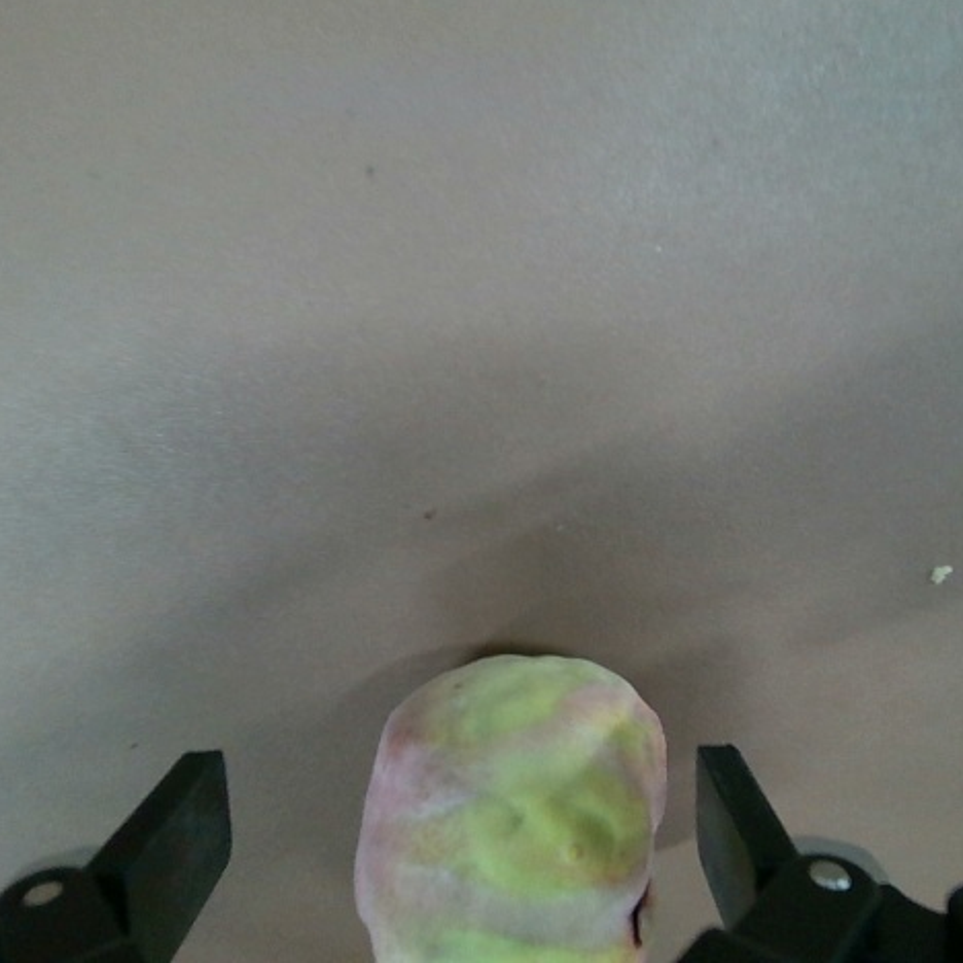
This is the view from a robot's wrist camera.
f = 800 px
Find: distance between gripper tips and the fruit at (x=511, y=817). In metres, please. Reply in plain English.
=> Something like 0.017 meters.
